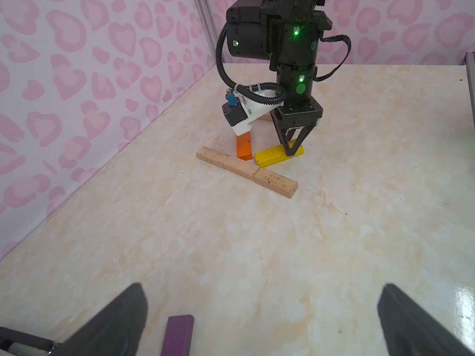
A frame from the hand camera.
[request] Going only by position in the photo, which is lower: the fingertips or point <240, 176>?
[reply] the fingertips
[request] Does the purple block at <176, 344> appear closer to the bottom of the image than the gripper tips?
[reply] yes
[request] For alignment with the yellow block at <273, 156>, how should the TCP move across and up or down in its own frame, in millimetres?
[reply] right: 22 mm, down: 108 mm
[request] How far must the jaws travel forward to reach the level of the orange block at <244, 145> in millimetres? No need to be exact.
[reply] approximately 384 mm
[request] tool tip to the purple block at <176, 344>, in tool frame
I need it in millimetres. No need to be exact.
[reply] left: 97 mm, down: 210 mm, forward: 91 mm
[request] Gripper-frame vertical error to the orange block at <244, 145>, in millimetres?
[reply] down: 107 mm
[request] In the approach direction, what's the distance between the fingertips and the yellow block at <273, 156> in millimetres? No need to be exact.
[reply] approximately 339 mm
